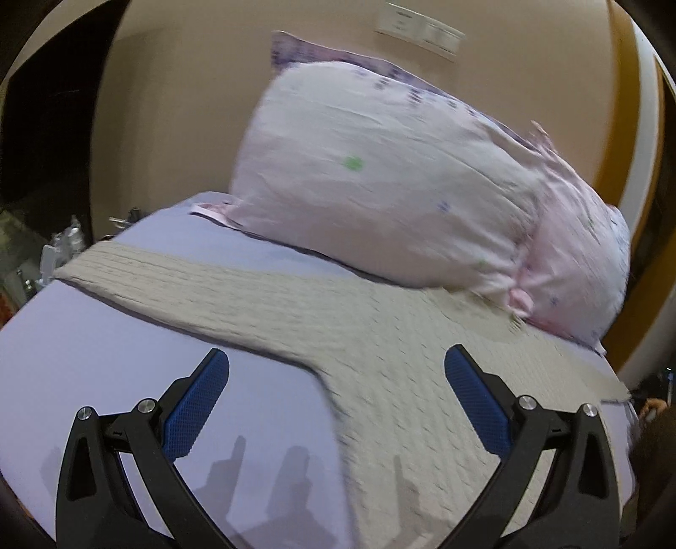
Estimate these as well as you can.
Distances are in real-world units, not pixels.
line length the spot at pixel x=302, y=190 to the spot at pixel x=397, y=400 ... 28.0 centimeters
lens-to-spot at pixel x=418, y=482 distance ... 13.5 centimeters
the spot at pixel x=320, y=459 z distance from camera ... 14.5 centimeters
